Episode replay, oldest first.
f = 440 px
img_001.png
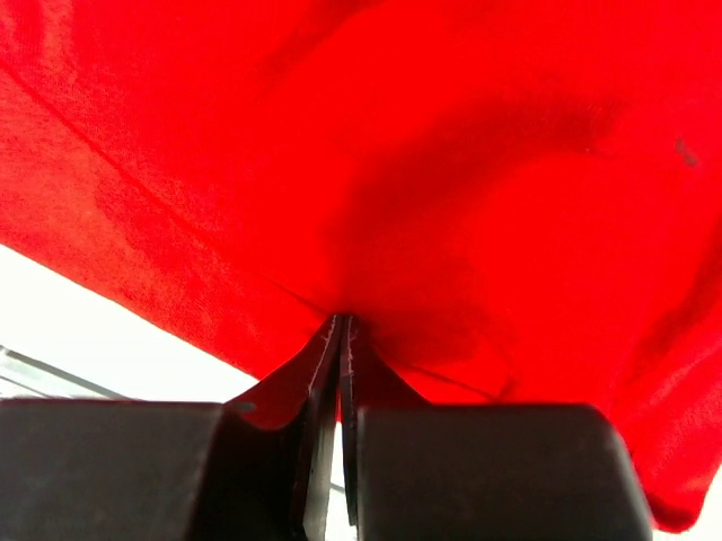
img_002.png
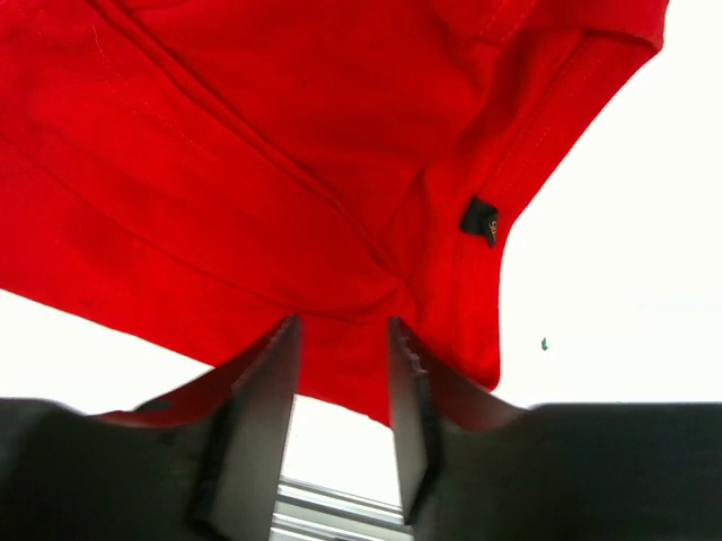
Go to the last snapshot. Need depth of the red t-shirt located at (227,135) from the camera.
18.2 centimeters
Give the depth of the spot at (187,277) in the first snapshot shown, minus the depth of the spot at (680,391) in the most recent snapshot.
-7.3 centimeters
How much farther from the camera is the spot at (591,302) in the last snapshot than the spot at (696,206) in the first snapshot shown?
11.1 centimeters
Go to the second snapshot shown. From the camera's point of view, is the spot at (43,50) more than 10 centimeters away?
Yes
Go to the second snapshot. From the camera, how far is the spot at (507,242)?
19.7 centimeters
